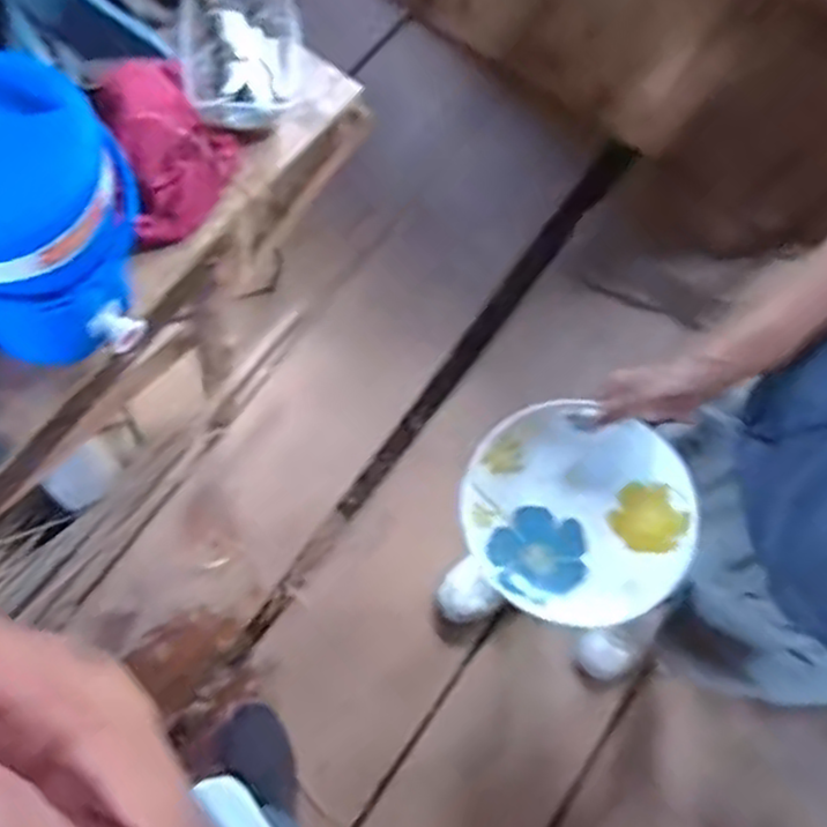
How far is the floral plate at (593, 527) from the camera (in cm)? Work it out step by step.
Edges: (459, 517), (699, 517)
True span ≈ 22.8 cm
Span in the image = 699 - 459 = 240 px
Focal length ≈ 820 px
Depth = focal length · true span / span in the image = 820 · 22.8 / 240 = 77.9 cm
